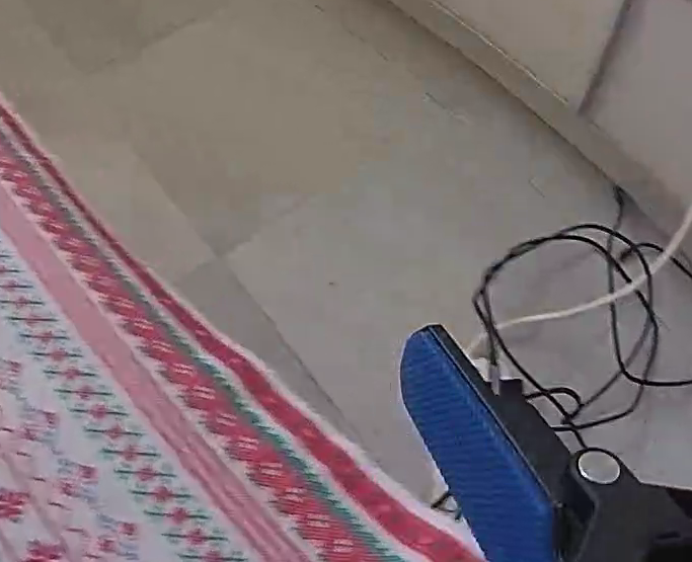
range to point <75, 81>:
66.1 centimetres.
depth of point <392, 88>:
67.9 centimetres.
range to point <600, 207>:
62.9 centimetres.
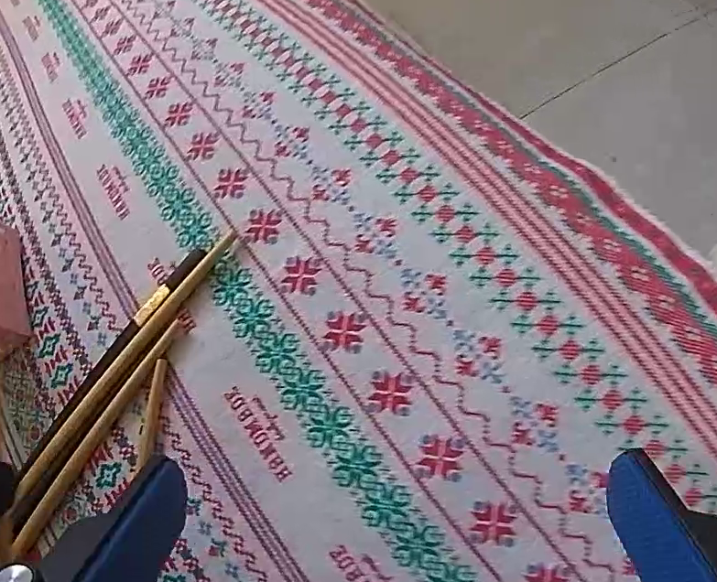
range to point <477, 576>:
16.7 centimetres.
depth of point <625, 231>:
20.1 centimetres.
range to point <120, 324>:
23.5 centimetres.
